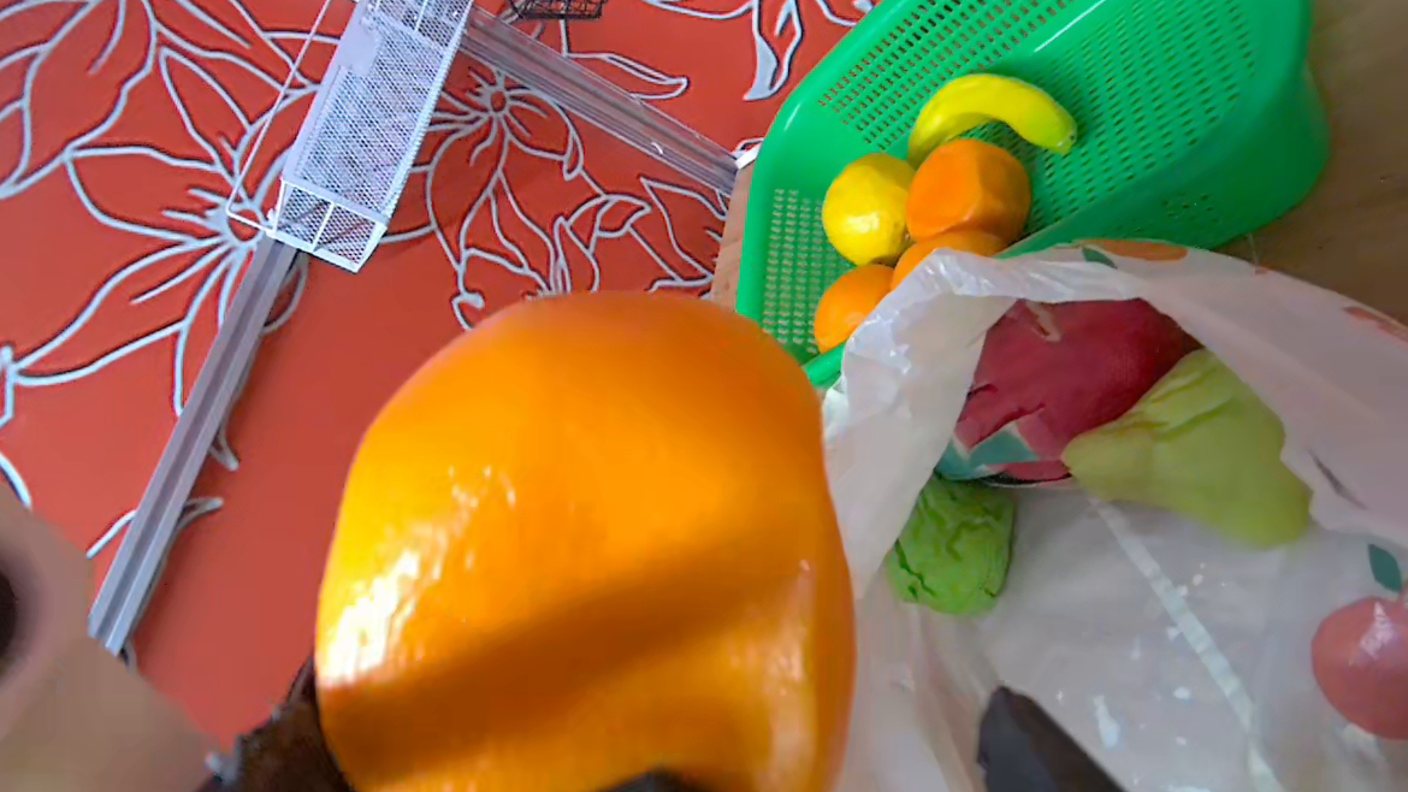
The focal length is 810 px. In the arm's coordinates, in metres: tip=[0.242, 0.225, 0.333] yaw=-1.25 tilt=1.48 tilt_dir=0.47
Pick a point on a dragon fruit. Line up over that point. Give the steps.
Dragon fruit: at (1064, 368)
Where the gripper would land: (646, 738)
Error right in the image ≈ -0.037 m, after correcting for the viewing angle (in raw pixels, the point is right of the landing spot)
Error up in the image ≈ 0.217 m
Image right, in the arm's axes = (cos(yaw), sin(yaw)) = (cos(-1.25), sin(-1.25)) = (0.315, -0.949)
Image up, in the arm's axes = (-sin(yaw), cos(yaw)) = (0.949, 0.315)
Move = error right × image right + error up × image up = -0.037 × (0.315, -0.949) + 0.217 × (0.949, 0.315) = (0.194, 0.103) m
Goal = tip + move = (0.242, 0.225) + (0.194, 0.103) = (0.436, 0.328) m
Length of the move = √(0.194² + 0.103²) = 0.220 m
Lined up before the move (within 0.02 m)? 0.220 ≥ 0.02, so no
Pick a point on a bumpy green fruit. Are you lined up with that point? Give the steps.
Bumpy green fruit: at (950, 549)
Where the gripper would land: (646, 738)
Error right in the image ≈ -0.143 m, after correcting for the viewing angle (in raw pixels, the point is right of the landing spot)
Error up in the image ≈ 0.204 m
Image right, in the arm's axes = (cos(yaw), sin(yaw)) = (cos(-1.25), sin(-1.25)) = (0.315, -0.949)
Image up, in the arm's axes = (-sin(yaw), cos(yaw)) = (0.949, 0.315)
Move = error right × image right + error up × image up = -0.143 × (0.315, -0.949) + 0.204 × (0.949, 0.315) = (0.149, 0.200) m
Goal = tip + move = (0.242, 0.225) + (0.149, 0.200) = (0.391, 0.425) m
Length of the move = √(0.149² + 0.200²) = 0.249 m
Lined up (within 0.02 m)? 0.249 ≥ 0.02, so no
